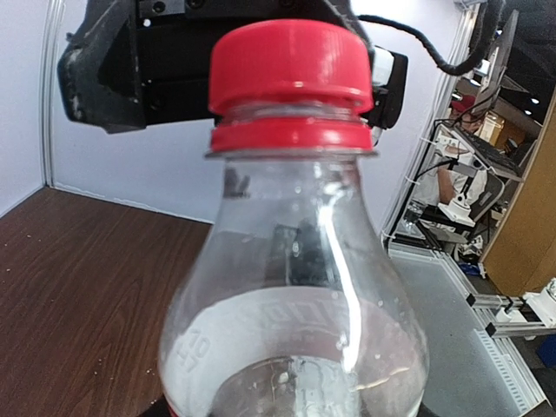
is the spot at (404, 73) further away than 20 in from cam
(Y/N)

N

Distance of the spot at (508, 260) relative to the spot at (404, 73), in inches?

My estimate is 109.2 in.

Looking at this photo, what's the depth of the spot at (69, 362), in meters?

The spot at (69, 362) sits about 0.293 m away.

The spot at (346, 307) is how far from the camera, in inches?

It's about 2.1 in away.

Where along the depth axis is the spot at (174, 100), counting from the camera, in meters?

0.123 m.

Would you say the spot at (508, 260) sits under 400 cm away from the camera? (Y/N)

Y

